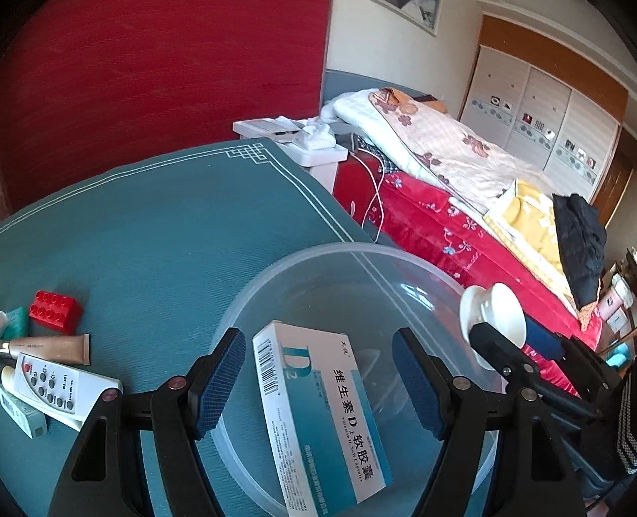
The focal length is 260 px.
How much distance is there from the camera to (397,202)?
4.048 feet

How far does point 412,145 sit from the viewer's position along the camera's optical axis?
1176 mm

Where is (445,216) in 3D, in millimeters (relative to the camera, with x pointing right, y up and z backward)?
(603, 205, -1095)

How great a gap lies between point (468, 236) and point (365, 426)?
1.133 metres

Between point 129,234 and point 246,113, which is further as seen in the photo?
point 246,113

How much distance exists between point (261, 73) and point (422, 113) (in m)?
0.903

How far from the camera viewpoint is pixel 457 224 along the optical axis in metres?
1.057

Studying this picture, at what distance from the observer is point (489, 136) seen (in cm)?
274.2

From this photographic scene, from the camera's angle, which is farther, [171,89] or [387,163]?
[387,163]

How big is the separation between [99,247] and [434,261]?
49.25 inches

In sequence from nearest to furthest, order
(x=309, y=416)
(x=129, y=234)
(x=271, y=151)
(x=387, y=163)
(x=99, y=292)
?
(x=309, y=416), (x=99, y=292), (x=129, y=234), (x=271, y=151), (x=387, y=163)

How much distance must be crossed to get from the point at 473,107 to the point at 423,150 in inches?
112.89

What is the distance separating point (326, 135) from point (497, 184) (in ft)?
2.878

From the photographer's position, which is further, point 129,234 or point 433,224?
point 433,224

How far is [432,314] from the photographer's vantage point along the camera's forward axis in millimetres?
221

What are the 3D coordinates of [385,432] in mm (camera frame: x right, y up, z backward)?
(48, -122, -145)

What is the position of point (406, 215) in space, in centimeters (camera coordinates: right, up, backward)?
(44.4, 21.9, -121.5)

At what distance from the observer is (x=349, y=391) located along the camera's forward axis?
0.441 feet

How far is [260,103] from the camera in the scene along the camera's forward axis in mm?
1074

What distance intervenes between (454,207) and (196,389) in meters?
1.261

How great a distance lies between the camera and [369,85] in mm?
1599

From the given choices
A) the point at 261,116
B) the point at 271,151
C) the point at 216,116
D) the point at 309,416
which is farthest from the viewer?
the point at 261,116

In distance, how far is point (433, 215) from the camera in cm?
112.8
